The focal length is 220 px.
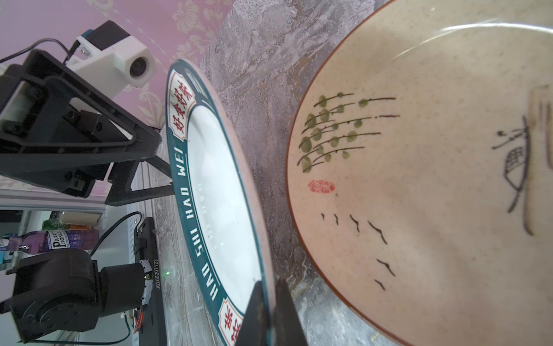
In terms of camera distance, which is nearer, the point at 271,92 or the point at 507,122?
the point at 507,122

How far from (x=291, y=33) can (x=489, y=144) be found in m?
0.19

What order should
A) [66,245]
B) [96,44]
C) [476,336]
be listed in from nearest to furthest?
[476,336], [96,44], [66,245]

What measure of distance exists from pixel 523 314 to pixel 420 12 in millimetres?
148

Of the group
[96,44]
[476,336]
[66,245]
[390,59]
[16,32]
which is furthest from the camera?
[66,245]

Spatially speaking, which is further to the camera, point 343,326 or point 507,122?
point 343,326

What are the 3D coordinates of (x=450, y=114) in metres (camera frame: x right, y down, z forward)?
(0.099, -0.032, 0.127)

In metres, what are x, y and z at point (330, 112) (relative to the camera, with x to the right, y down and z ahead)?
(0.041, -0.044, 0.168)

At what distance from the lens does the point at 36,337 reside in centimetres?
23.9

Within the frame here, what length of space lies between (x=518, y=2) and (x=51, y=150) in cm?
24.6

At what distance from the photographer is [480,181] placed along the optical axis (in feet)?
0.38

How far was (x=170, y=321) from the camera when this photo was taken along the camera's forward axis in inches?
11.90

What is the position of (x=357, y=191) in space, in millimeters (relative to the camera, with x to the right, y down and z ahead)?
(56, 12, 155)

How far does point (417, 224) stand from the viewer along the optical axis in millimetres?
130

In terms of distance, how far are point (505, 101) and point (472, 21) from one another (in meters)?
0.04

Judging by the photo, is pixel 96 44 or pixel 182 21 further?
pixel 182 21

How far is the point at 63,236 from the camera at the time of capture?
21.92 inches

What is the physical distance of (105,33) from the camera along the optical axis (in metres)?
0.19

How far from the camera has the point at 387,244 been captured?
0.452 feet

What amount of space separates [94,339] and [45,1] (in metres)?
0.63

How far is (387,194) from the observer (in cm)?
14.3

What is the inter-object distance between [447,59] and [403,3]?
40mm

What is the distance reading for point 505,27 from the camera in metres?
0.11
